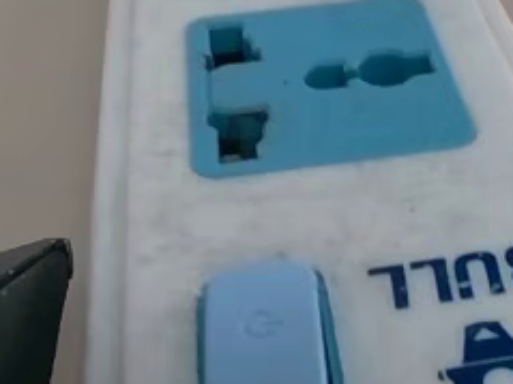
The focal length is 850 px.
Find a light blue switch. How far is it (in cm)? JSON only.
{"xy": [262, 318], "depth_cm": 7.6}
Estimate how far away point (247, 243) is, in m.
0.09
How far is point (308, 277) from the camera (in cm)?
7.9
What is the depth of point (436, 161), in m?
0.09
